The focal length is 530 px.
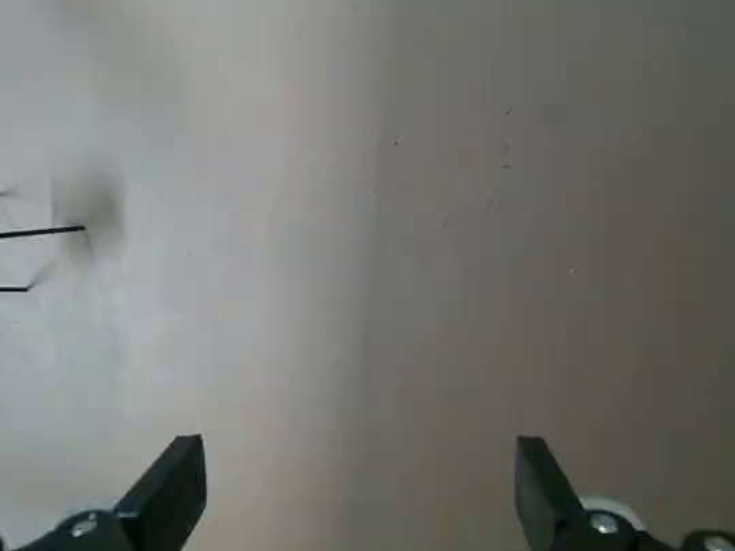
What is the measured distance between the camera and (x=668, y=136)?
0.521m

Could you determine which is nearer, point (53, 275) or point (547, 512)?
point (547, 512)

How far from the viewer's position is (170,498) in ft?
0.398

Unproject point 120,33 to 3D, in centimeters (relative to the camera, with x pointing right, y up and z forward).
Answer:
(-27.2, 26.8, 58.2)

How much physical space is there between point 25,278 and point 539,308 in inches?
23.68

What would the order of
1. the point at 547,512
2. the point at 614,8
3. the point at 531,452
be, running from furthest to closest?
the point at 614,8 → the point at 531,452 → the point at 547,512

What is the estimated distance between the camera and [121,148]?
0.604 meters

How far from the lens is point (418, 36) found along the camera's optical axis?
539mm

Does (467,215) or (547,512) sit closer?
(547,512)

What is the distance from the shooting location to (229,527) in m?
0.662

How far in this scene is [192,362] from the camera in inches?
24.94

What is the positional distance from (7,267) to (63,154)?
0.156 metres

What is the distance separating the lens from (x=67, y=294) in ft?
2.105

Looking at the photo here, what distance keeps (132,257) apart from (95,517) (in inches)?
22.38

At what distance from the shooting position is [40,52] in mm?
598

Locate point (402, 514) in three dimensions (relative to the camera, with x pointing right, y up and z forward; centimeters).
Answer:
(4.2, -28.3, 62.9)

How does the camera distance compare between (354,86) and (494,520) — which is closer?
(354,86)

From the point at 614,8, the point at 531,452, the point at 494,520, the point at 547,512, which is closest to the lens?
the point at 547,512

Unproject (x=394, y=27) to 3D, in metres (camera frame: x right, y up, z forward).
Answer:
(0.028, 0.260, 0.541)

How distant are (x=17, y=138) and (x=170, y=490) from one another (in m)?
0.648

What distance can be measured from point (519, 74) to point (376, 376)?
14.29 inches

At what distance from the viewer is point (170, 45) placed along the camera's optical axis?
577 mm

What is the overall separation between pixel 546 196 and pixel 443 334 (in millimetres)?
186
